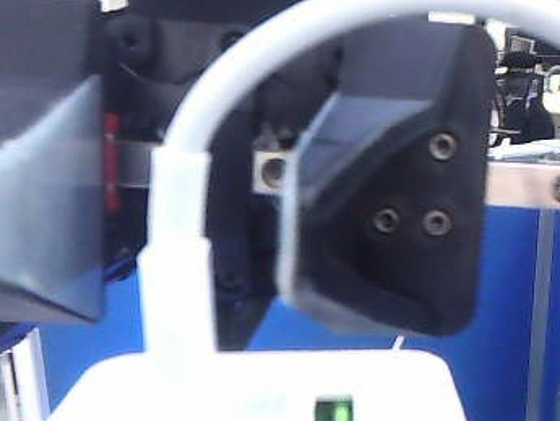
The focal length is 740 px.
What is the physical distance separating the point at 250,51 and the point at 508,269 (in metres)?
0.833

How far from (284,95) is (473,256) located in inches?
2.31

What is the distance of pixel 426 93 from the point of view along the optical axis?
0.136 meters

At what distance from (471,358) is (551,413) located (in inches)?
5.61

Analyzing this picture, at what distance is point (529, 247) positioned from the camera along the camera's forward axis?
875mm

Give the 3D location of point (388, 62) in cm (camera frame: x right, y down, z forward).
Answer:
(2.1, -2.8, 14.0)

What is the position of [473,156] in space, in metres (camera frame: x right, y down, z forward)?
(0.039, -0.011, 0.146)

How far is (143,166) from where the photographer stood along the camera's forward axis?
0.172m

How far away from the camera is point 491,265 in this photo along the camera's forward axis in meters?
0.860

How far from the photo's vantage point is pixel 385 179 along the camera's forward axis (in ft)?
0.483

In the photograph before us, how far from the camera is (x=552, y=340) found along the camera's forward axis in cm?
89.9

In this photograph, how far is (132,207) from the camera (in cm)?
17.9

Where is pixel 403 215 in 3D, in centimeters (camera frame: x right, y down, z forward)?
(2.5, 0.1, 14.8)

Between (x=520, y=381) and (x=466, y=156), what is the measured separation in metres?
0.865

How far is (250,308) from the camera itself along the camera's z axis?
175 mm

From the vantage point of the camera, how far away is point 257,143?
16.7 centimetres
